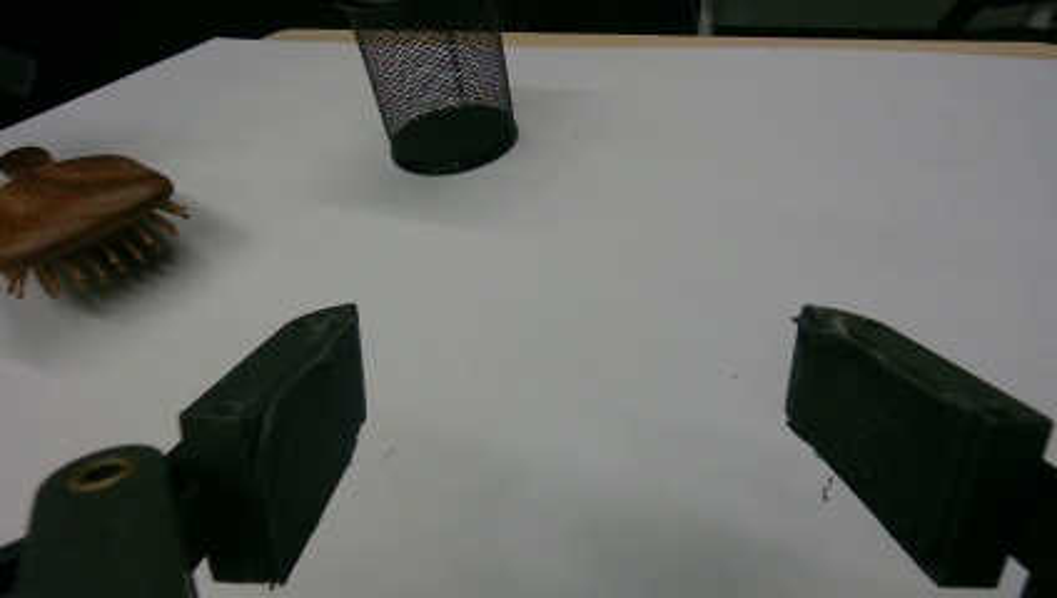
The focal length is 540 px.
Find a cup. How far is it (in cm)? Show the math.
Location: (437, 85)
Opposite edges: (375, 91), (505, 70)
Size in the image = √((505 - 375)² + (91 - 70)²) = 132 px
Physical size ≈ 7.5 cm
Depth = focal length · physical size / size in the image = 540 · 7.5 / 132 = 30.7 cm
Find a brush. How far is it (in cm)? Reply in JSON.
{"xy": [76, 213], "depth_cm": 24.4}
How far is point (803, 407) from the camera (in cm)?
9.2
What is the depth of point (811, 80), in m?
0.352
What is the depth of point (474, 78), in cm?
29.7
